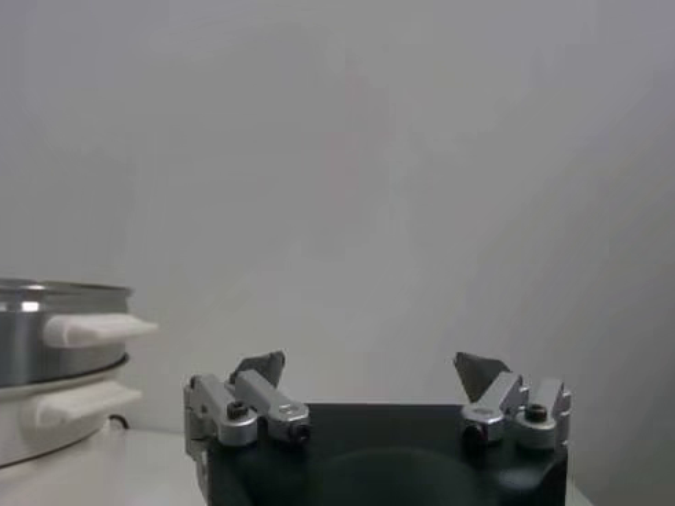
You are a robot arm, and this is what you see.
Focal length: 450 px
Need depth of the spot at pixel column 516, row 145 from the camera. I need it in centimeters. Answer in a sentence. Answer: In camera coordinates, the spot at pixel column 516, row 145 has a depth of 62.7 cm.
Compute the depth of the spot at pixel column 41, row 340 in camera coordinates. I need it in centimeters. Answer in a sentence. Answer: Along the camera's viewing axis, the spot at pixel column 41, row 340 is 34.2 cm out.
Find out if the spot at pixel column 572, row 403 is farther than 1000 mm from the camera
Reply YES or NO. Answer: NO.
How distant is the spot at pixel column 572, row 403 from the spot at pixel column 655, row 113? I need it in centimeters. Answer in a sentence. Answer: The direct distance between the spot at pixel column 655, row 113 and the spot at pixel column 572, row 403 works out to 41.1 cm.
